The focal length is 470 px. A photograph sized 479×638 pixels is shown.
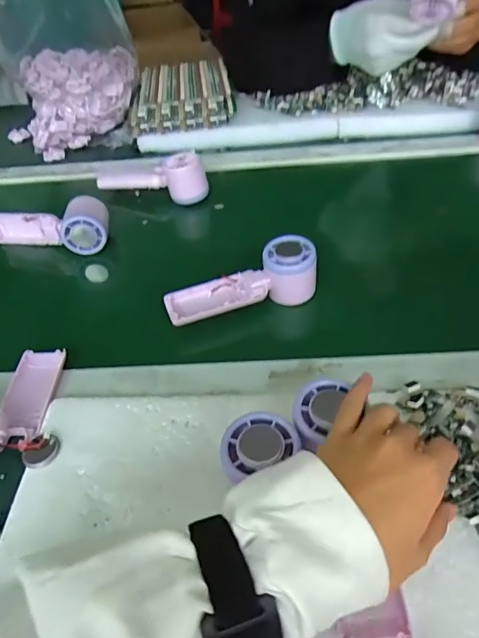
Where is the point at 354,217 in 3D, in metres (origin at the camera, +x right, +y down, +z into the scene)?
(0.211, -0.186, 0.865)

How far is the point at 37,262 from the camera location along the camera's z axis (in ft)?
2.108

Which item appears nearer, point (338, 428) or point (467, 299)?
point (338, 428)

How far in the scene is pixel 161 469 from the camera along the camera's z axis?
1.222 feet

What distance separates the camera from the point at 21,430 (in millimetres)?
409

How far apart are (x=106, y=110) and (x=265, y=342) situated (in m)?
0.513

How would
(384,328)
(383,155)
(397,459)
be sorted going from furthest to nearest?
1. (384,328)
2. (383,155)
3. (397,459)

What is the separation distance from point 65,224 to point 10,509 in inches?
13.56

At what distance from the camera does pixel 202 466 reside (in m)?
0.371

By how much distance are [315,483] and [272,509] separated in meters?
0.025

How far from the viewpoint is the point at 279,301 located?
1.695 ft

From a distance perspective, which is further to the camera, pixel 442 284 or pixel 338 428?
pixel 442 284

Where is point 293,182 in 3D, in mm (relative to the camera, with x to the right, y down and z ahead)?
(96, -243, 843)

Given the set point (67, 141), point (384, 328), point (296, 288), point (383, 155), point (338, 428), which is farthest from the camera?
point (384, 328)

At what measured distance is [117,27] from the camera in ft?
2.584

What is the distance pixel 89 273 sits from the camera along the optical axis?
0.626 metres

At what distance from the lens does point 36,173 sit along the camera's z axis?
78.0 centimetres

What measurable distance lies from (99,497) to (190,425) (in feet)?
0.299

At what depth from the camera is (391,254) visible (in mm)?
876

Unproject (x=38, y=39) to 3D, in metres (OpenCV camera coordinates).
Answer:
(-0.326, -0.451, 0.768)

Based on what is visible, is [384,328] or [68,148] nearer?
[68,148]

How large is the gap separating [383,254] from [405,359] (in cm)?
47.5

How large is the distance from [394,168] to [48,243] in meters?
0.573
